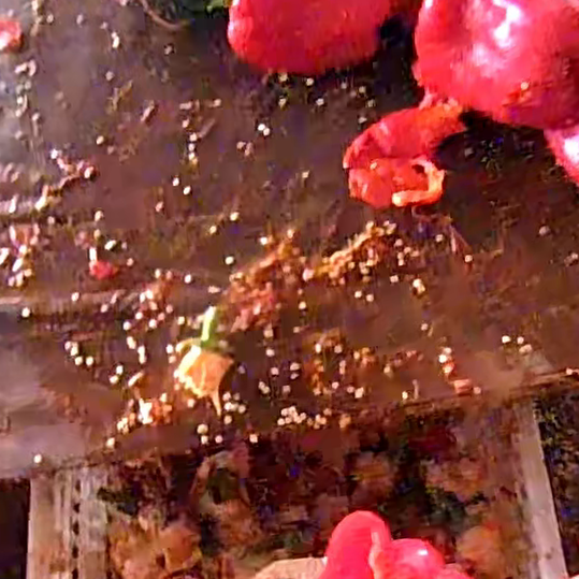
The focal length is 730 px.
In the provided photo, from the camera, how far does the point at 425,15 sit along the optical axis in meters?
0.50

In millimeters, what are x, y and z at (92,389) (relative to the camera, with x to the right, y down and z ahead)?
(-129, 67, 492)

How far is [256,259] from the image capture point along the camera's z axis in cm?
51.6

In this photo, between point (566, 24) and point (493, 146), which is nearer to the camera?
point (566, 24)

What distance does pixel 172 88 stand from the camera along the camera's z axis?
58.3cm

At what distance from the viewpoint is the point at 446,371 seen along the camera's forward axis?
0.47m

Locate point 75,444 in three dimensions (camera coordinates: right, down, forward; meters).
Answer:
(-0.137, 0.101, 0.478)

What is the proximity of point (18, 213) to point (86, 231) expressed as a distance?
53 mm

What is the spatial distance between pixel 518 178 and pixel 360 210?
0.374 feet

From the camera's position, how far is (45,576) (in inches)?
19.92

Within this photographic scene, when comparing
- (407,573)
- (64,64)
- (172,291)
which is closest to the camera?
(407,573)

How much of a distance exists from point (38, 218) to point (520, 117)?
0.35m

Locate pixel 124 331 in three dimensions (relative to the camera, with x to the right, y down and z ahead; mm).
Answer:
(-111, 29, 505)

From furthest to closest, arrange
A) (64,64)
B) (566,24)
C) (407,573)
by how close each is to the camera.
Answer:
(64,64) → (566,24) → (407,573)

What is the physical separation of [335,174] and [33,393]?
10.13 inches

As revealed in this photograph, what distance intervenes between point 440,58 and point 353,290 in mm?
173

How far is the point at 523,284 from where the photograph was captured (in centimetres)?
49.1

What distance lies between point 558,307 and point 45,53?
1.440 feet

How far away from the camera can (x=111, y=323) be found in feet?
1.66

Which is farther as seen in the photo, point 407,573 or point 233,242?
point 233,242

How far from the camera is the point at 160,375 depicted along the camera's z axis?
19.30 inches

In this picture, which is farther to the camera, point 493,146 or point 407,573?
point 493,146

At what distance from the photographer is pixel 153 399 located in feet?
1.59
